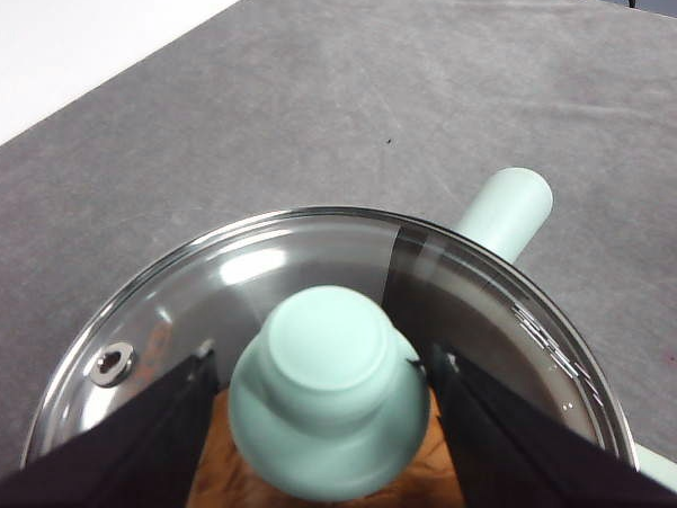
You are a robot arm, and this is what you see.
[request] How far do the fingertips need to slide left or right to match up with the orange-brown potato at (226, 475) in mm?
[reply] 26 millimetres to the left
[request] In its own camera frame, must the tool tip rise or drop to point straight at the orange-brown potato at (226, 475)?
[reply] down
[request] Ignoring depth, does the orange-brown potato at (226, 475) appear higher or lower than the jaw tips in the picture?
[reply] lower
